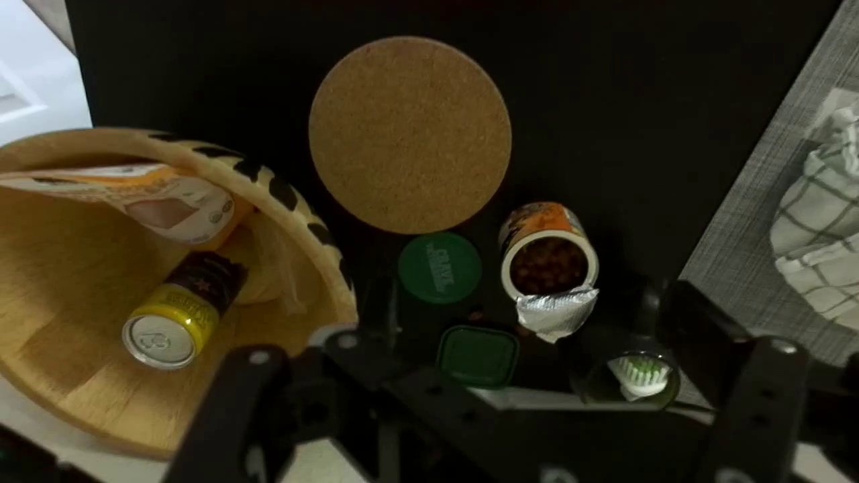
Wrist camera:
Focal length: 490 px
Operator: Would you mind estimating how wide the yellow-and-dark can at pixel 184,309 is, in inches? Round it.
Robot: Edge to edge, the yellow-and-dark can at pixel 184,309 spans 2 inches.
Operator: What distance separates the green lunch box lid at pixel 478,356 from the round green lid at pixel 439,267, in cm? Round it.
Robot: The actual distance between the green lunch box lid at pixel 478,356 and the round green lid at pixel 439,267 is close to 13 centimeters.
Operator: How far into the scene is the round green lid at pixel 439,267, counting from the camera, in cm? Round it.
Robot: The round green lid at pixel 439,267 is at a depth of 51 centimeters.
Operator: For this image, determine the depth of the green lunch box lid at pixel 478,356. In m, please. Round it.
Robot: The range from the camera to the green lunch box lid at pixel 478,356 is 0.57 meters.
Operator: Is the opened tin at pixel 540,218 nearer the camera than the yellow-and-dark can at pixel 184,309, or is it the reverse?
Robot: Between the opened tin at pixel 540,218 and the yellow-and-dark can at pixel 184,309, the one that comes first in depth is the yellow-and-dark can.
